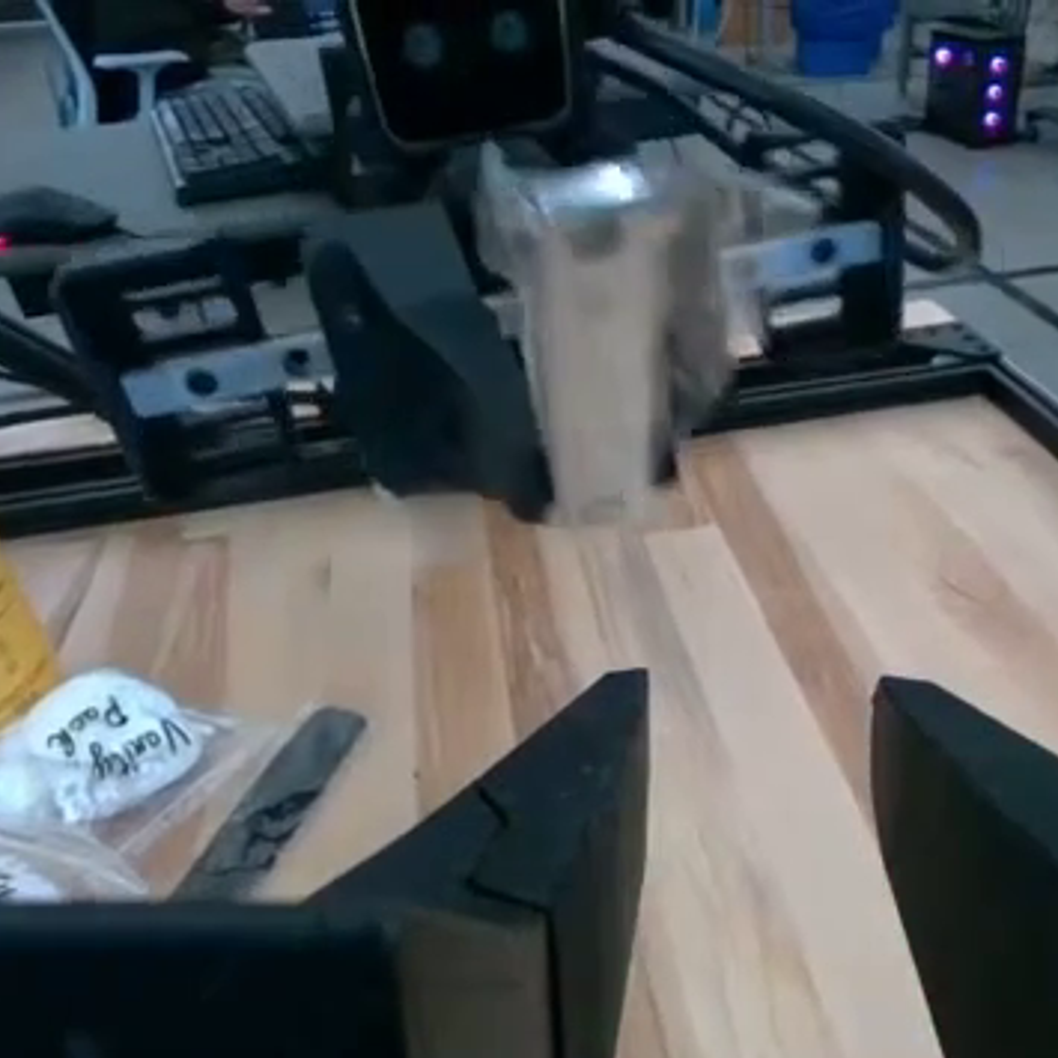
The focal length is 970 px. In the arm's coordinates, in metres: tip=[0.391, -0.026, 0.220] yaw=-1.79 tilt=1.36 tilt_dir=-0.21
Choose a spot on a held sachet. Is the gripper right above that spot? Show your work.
Held sachet: at (594, 329)
Going straight down, the gripper lands: below the image
Gap right in the image ≈ -0.017 m
Gap up in the image ≈ 0.022 m
Image right, in the arm's axes = (cos(yaw), sin(yaw)) = (cos(-1.79), sin(-1.79)) = (-0.217, -0.976)
Image up, in the arm's axes = (-sin(yaw), cos(yaw)) = (0.976, -0.217)
Move = gap right × image right + gap up × image up = -0.017 × (-0.217, -0.976) + 0.022 × (0.976, -0.217) = (0.025, 0.012) m
Goal = tip + move = (0.391, -0.026) + (0.025, 0.012) = (0.416, -0.014) m
Distance to move = √(0.025² + 0.012²) = 0.028 m
Lined up (within 0.02 m)? 0.028 ≥ 0.02, so no
